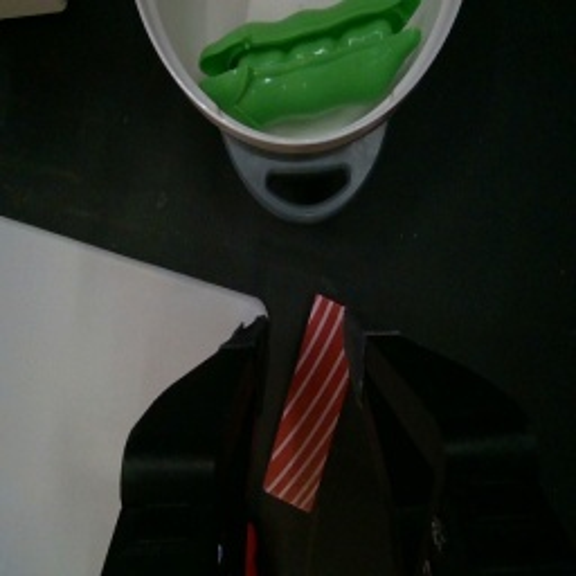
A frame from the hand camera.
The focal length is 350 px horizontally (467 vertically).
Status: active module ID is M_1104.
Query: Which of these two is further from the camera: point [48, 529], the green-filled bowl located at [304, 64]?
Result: point [48, 529]
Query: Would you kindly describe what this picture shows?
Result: A dark gripper is positioned around a red strip with white diagonal stripes on a dark surface, near a white sheet-like object and a white container with a grey handle holding a green toy pea pod.
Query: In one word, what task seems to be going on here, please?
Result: Grasping
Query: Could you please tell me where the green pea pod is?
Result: In the white pot
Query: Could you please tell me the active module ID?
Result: The active module ID is M_1104.
